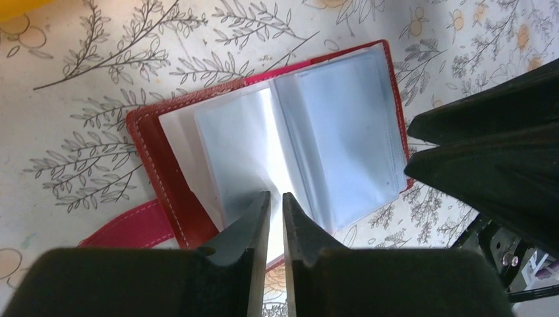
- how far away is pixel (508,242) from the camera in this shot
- In camera coordinates, pixel (508,242) has a depth of 0.262 m.
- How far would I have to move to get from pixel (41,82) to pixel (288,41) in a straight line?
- The direct distance between pixel (41,82) and pixel (288,41) works out to 0.115 m.
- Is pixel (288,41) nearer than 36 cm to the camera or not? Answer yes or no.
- Yes
